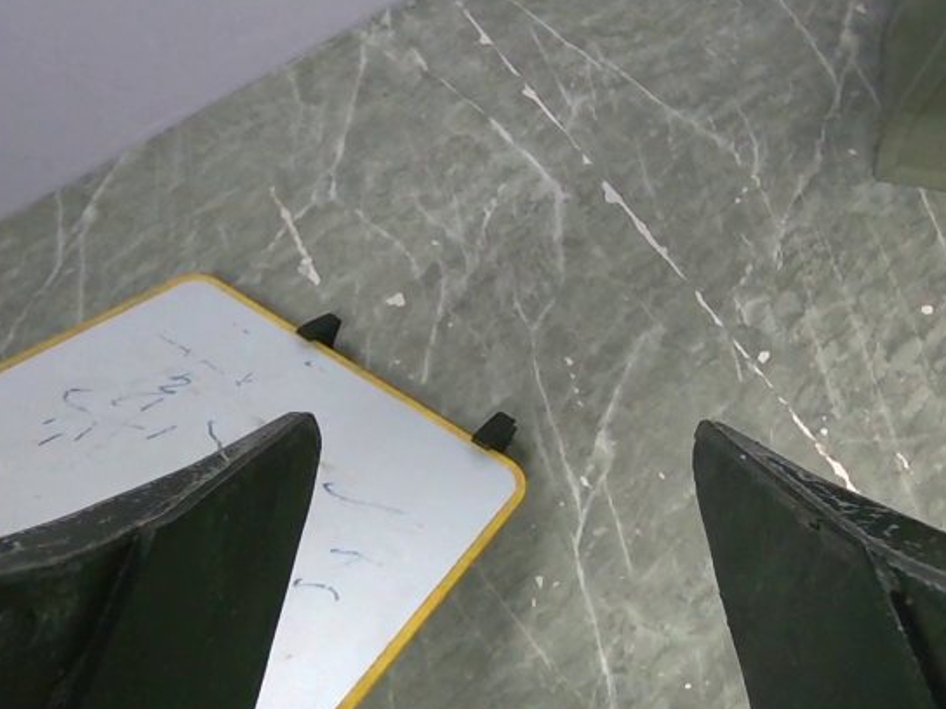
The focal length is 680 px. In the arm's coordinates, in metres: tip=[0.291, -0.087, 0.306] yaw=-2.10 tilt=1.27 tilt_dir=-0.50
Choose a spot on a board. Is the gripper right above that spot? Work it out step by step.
Board: at (173, 376)
Spot straight below the gripper: (577, 561)
Gap right in the image ≈ -0.244 m
Gap up in the image ≈ 0.105 m
Image right, in the arm's axes = (cos(yaw), sin(yaw)) = (cos(-2.10), sin(-2.10)) = (-0.505, -0.863)
Image up, in the arm's axes = (-sin(yaw), cos(yaw)) = (0.863, -0.505)
Move = gap right * image right + gap up * image up = -0.244 * (-0.505, -0.863) + 0.105 * (0.863, -0.505) = (0.214, 0.158) m
Target = tip + move = (0.291, -0.087) + (0.214, 0.158) = (0.505, 0.071) m
Distance to move = sqrt(0.214^2 + 0.158^2) = 0.266 m
Lined up (within 0.02 m)? 0.266 >= 0.02, so no
